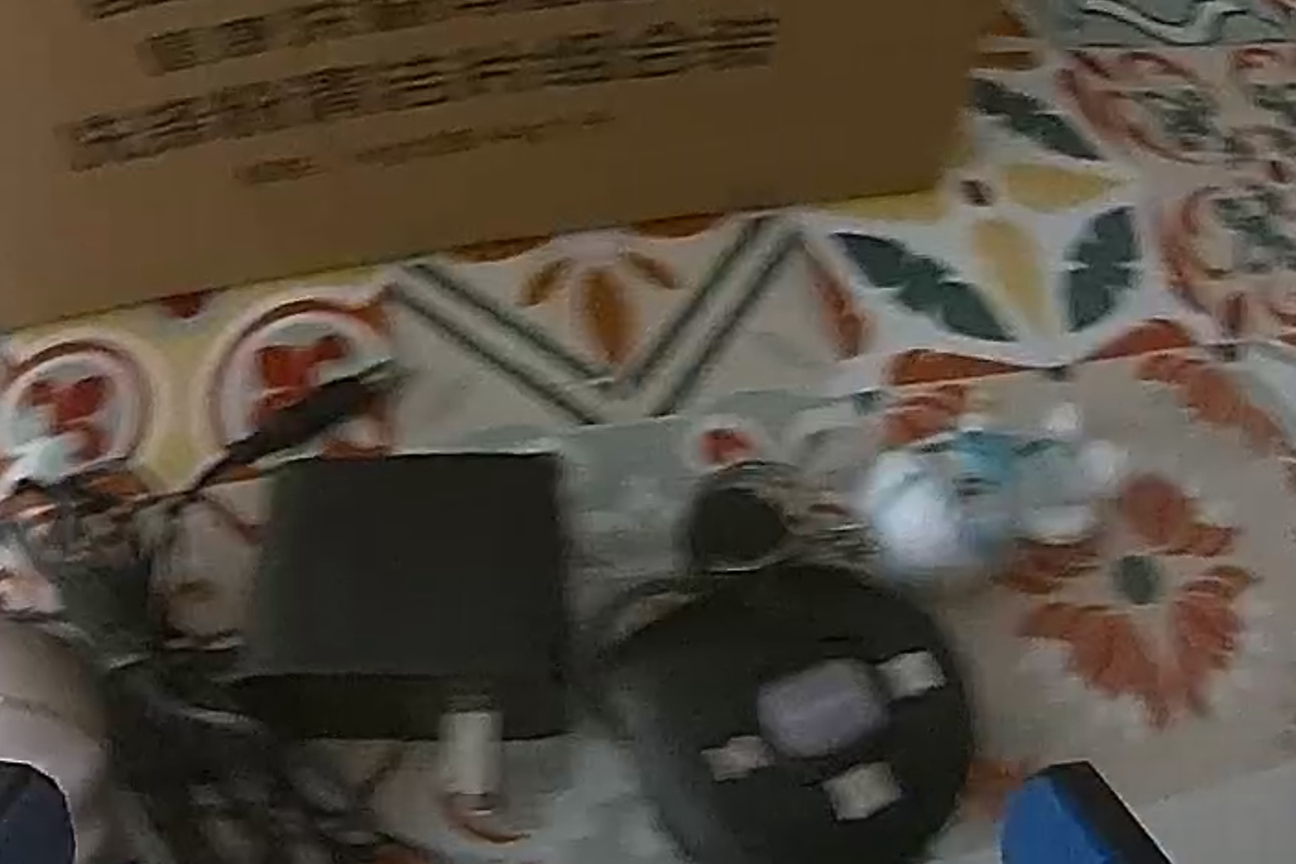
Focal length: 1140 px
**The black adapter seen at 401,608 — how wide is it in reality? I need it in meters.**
0.049 m

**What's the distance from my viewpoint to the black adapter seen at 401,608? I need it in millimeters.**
172 mm

